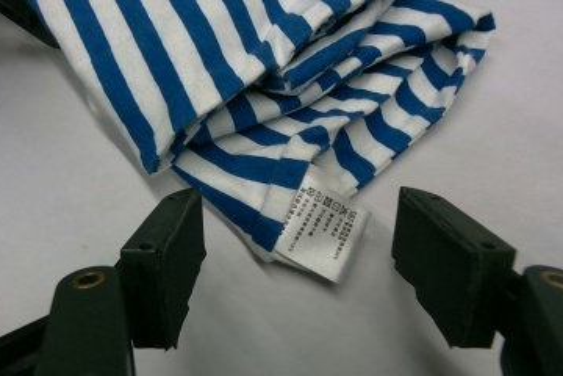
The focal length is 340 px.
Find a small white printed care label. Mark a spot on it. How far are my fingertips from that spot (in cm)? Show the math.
Where the fingertips would meet: at (296, 207), depth ≈ 11.2 cm
Small white printed care label: at (327, 221), depth ≈ 11.6 cm
Ahead = object depth − fingertip depth = 11.6 − 11.2 = 0.4 cm
Right of the fingertips ≈ 1.1 cm
Down from the fingertips ≈ 0.5 cm
Total distance = √(ahead² + right² + down²) = √(0.4² + 1.1² + 0.5²) = 1.3 cm
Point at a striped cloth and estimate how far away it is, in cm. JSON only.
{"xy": [251, 90], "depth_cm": 13.3}
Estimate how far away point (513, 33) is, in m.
0.154
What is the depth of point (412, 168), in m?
0.130
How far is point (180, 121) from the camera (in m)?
0.121
